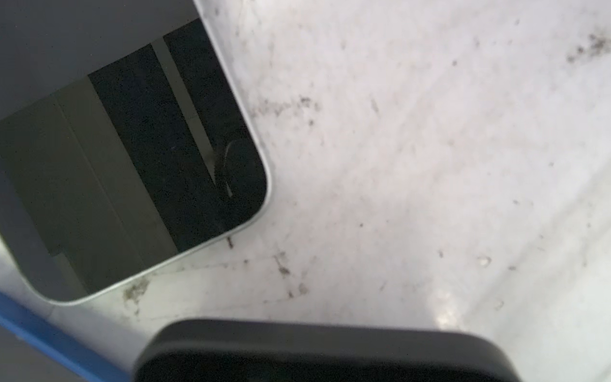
Q1. For this image, determine the depth of the silver-edged phone at pixel (85, 105).
[A] 53 millimetres [B] 86 millimetres [C] 32 millimetres
A1. B

Q2. How far away does the surface at (178, 20) sit from the point where this was shot?
[A] 46 millimetres [B] 261 millimetres [C] 82 millimetres [D] 146 millimetres
A2. C

Q3. Looking at this photo, what's the depth of the surface at (170, 218)?
[A] 87 millimetres [B] 57 millimetres
A3. A

Q4. Give me the range from the camera to the surface at (12, 171).
[A] 27 millimetres [B] 15 millimetres [C] 88 millimetres [D] 49 millimetres
A4. C

Q5. Depth reading at the surface at (44, 7)?
[A] 84 millimetres [B] 52 millimetres [C] 33 millimetres
A5. A

